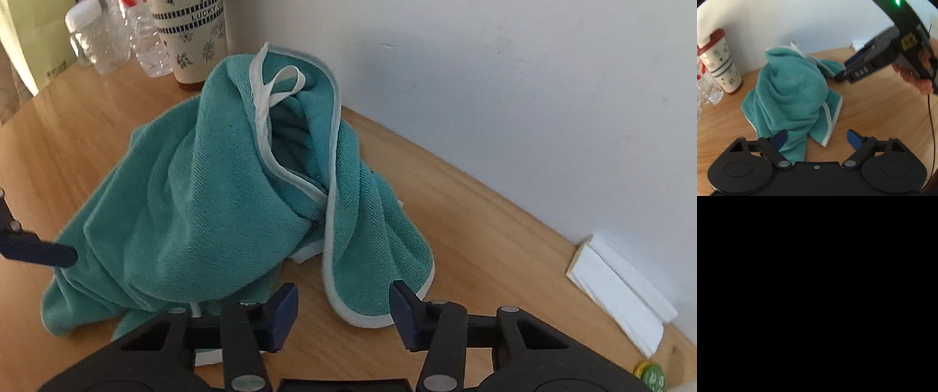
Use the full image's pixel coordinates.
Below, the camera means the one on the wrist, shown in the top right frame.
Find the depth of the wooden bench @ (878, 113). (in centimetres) around 21.8 cm
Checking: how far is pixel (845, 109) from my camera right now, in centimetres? around 22.6 cm
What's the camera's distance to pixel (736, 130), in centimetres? around 19.9 cm
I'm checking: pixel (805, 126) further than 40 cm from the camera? no
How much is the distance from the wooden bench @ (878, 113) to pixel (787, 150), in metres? around 0.196 m
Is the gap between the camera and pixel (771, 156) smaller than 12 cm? yes
